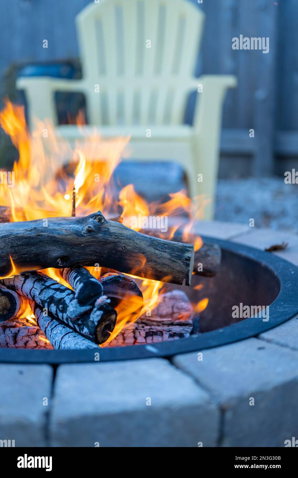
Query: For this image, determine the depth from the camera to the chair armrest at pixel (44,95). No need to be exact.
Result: 2.8 m
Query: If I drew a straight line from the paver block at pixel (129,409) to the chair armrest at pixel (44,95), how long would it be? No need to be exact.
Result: 1.9 m
